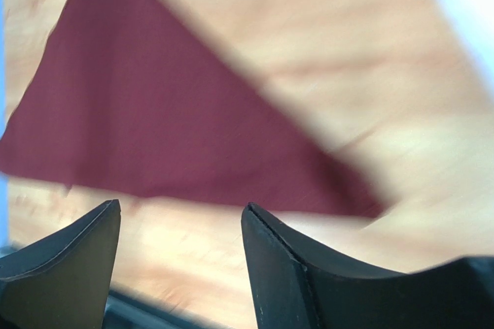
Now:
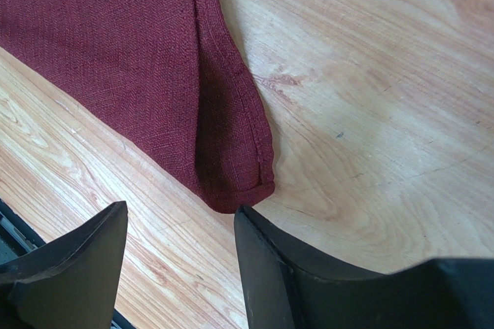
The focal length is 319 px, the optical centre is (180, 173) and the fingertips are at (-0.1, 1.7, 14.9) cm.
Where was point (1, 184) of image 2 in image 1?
[195, 301]
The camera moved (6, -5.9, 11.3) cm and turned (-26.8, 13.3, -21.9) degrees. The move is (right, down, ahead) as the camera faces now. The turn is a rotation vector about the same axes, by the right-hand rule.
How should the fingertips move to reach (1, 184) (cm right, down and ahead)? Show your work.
Match in image 1: (195, 301)
Lens distortion: small
Corrected for the turn = (195, 301) rotated by (26.8, -13.3, 21.9) degrees = (103, 132)
Parallax in x = 103 - 1 = 102 px
Pixels from centre = 103 - 180 = -77 px
Depth = (focal length * move right - pixels from centre * move ahead) / parallax = (319 * 6 - (-77) * 11.3) / 102 = (1914 - (-870.1)) / 102 = 2784.1 / 102 = 27.3 cm
Right of the camera = (x - centre x) * depth / focal length = (1 - 180) * 27.3 / 319 = -15.3 cm
Down from the camera = (y - centre y) * depth / focal length = (184 - 173) * 27.3 / 319 = 0.9 cm
From the fingertips = (right, down, depth) - fingertips = (-15.3, 0.9, 27.3) - (-0.1, 1.7, 14.9) = (-15.2, -0.8, 12.4) cm
Would closing now pinch that exact spot? no
